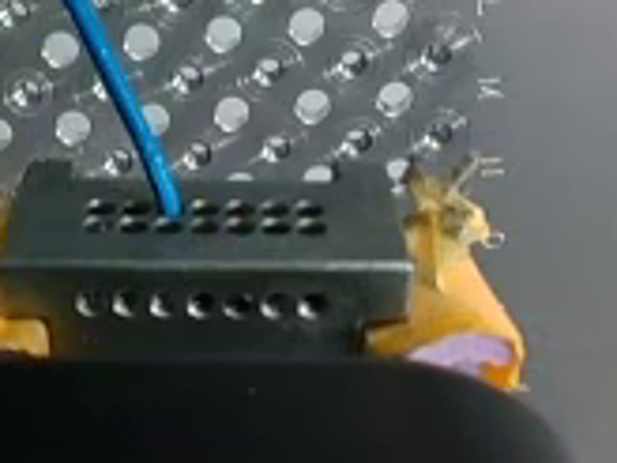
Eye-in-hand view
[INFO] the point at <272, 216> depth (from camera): 12.8 cm
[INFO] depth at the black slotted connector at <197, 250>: 12.0 cm
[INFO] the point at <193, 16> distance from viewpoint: 26.9 cm
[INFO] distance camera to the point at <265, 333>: 12.2 cm
